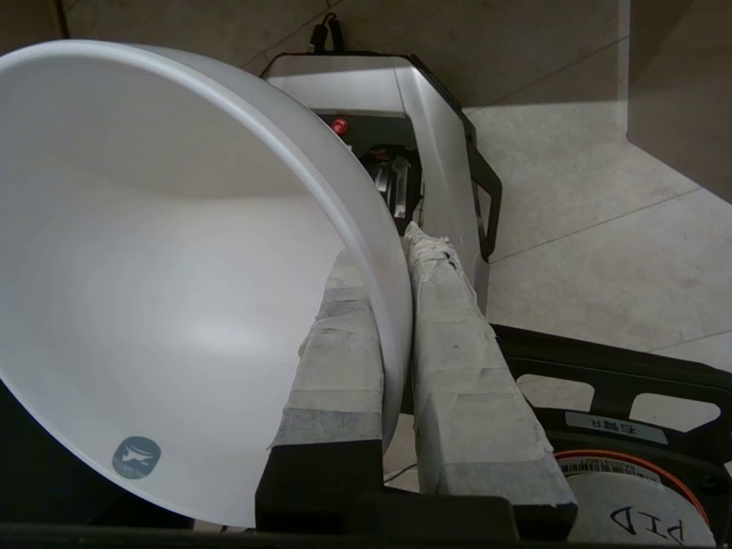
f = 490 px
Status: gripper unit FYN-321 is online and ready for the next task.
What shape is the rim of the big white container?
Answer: Round
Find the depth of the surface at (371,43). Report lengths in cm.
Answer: Approximately 108.6 cm.
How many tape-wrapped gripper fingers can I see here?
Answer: There are two tape-wrapped gripper fingers.
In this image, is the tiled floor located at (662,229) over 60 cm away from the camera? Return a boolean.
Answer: true
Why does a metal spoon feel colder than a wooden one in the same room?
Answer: Metal conducts heat away from your hand faster than wood does.
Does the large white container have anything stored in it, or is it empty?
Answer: Empty, apart from the gripper finger
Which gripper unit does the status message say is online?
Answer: The gripper unit that is online is FYN-321.
